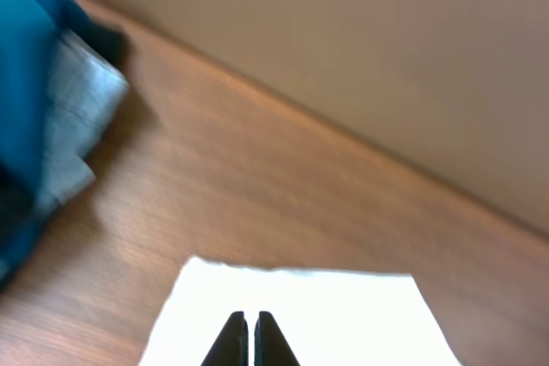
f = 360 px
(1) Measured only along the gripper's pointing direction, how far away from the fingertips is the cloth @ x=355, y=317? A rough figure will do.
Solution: 17 cm.
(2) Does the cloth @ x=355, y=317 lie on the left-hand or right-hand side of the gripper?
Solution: Right.
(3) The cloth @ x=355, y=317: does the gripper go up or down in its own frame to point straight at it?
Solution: Down.
